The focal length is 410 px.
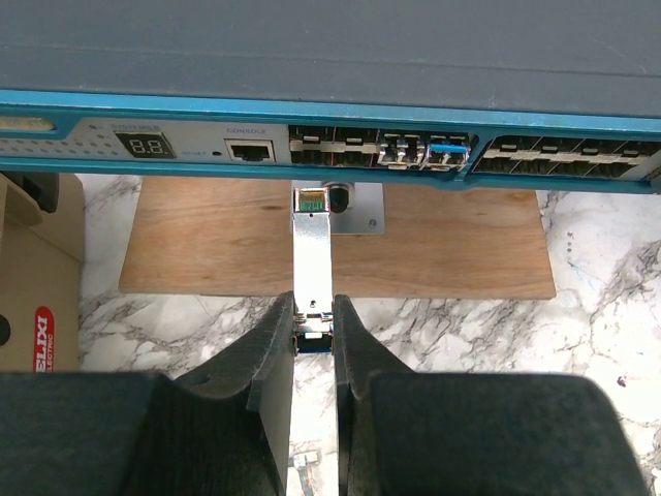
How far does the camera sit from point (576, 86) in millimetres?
123

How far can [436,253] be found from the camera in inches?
16.45

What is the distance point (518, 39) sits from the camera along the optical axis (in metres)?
0.13

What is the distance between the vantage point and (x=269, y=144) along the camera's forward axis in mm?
137

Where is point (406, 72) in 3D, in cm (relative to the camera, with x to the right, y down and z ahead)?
(2.2, -5.5, 12.2)

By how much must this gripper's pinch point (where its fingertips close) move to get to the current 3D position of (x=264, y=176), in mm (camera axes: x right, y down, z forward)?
(-19, -48, 3)

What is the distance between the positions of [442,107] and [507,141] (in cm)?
3.0

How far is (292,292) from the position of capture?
14.7 centimetres

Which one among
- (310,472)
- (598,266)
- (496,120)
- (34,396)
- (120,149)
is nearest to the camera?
(34,396)

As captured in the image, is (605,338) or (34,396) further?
(605,338)

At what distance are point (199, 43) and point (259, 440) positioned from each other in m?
0.11

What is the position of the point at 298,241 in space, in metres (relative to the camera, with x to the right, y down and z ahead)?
(-0.012, -0.004, 0.143)

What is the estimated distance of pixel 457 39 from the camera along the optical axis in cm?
12.8

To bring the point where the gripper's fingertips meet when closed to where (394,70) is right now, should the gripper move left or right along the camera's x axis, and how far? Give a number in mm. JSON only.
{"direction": "right", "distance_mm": 25}

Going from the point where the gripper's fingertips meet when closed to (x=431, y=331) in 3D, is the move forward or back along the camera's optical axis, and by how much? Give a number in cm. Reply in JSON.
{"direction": "forward", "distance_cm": 25.1}

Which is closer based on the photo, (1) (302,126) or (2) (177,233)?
(1) (302,126)

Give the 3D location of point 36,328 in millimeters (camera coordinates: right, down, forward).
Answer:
(-242, 61, 325)

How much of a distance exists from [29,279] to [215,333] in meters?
0.16

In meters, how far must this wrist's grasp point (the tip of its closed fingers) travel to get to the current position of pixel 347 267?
0.26

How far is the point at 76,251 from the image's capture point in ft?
1.35

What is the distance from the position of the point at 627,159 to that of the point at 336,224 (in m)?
0.30

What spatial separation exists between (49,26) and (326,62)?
8.5 cm

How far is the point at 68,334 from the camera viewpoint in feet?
1.22

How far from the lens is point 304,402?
1.231ft

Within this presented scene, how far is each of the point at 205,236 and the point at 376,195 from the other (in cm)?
18.8

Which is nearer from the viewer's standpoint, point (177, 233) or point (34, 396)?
point (34, 396)

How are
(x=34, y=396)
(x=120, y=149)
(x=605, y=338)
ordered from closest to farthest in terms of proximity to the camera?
1. (x=34, y=396)
2. (x=120, y=149)
3. (x=605, y=338)
